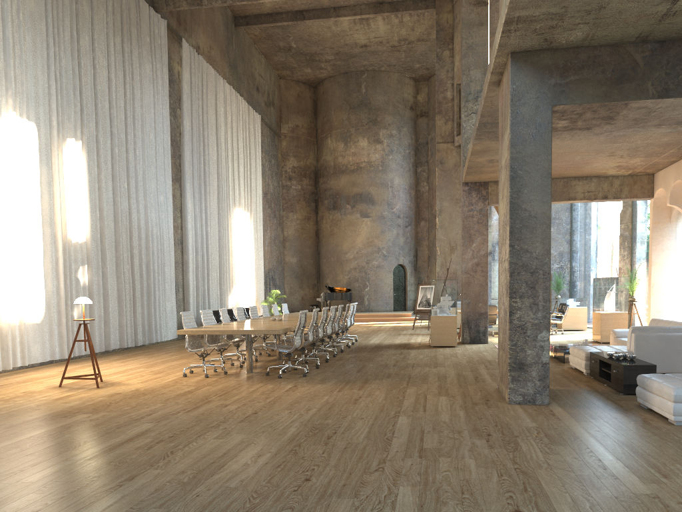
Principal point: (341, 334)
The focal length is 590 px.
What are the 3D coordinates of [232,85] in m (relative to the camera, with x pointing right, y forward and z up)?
(-3.98, 21.55, 9.20)

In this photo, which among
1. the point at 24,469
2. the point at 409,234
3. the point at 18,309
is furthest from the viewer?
the point at 409,234

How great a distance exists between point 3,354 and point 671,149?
1248 cm

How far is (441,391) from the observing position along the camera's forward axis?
756 centimetres

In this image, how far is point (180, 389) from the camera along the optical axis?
8.05m

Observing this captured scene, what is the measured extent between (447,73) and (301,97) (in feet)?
33.5

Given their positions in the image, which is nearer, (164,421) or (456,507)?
(456,507)

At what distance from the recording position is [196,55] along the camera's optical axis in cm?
1783

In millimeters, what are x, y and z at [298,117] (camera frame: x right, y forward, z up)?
(-2069, 28629, 10631)

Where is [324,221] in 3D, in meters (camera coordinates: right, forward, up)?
(-0.84, 29.00, 5.62)

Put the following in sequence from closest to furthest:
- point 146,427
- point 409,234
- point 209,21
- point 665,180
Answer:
1. point 146,427
2. point 665,180
3. point 209,21
4. point 409,234

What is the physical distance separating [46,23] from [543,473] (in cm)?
1195

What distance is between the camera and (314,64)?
26.4 m

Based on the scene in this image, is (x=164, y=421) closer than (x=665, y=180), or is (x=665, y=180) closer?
(x=164, y=421)

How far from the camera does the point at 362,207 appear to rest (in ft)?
90.8

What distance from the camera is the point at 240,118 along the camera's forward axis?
21.9m

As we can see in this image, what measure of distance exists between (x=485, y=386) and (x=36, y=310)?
8.06 m

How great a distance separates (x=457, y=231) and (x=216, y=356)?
38.3 feet

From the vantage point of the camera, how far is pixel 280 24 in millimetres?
21592

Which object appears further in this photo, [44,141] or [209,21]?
[209,21]

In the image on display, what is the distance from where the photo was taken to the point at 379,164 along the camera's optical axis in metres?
27.5

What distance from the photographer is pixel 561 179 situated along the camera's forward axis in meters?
13.6

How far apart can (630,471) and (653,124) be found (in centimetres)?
492
